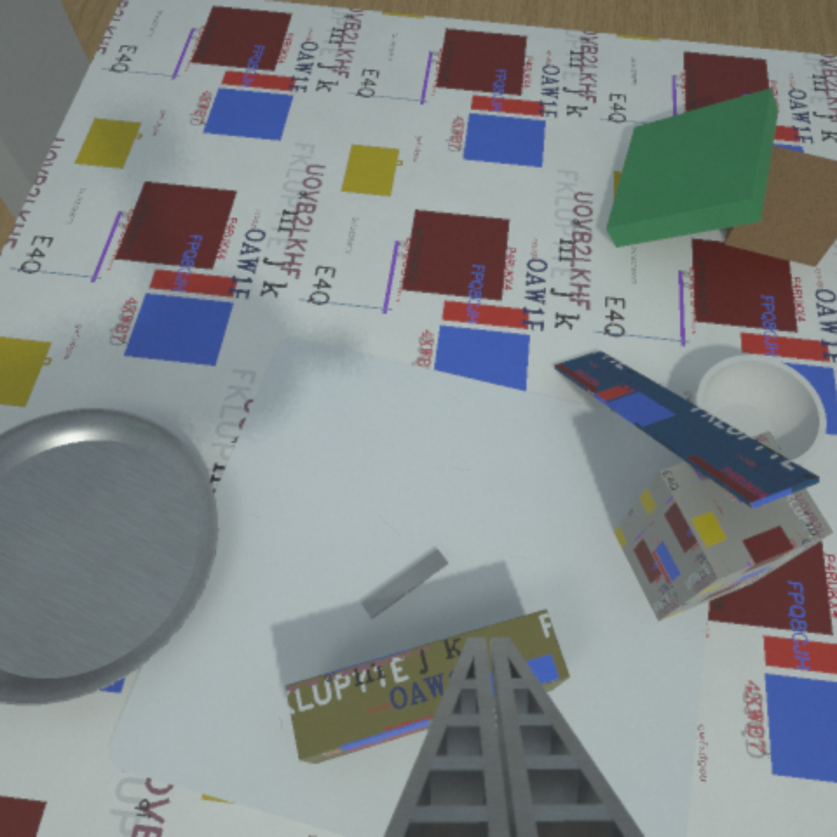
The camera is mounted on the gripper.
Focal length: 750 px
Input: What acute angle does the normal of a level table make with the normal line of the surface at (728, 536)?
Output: 0 degrees
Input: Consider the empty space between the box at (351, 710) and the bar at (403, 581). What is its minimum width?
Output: 0.04 m
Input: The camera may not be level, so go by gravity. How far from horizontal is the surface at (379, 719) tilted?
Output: 0 degrees
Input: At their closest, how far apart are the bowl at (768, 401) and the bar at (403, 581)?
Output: 0.20 m
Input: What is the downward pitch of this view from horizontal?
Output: 64 degrees
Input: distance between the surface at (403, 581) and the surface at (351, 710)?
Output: 0.11 m
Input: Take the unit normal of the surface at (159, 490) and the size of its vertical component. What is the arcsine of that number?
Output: 90 degrees
